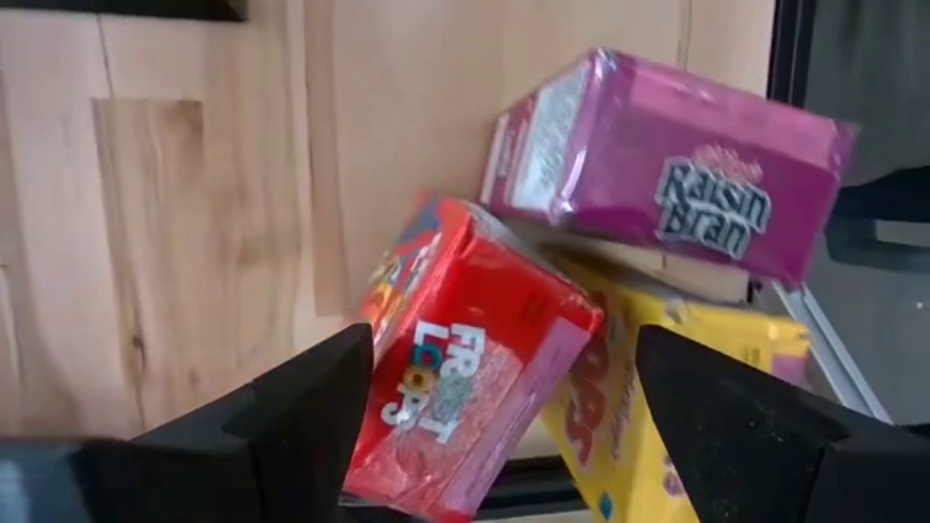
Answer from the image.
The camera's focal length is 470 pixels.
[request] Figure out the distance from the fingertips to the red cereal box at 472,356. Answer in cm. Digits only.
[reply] 1.1
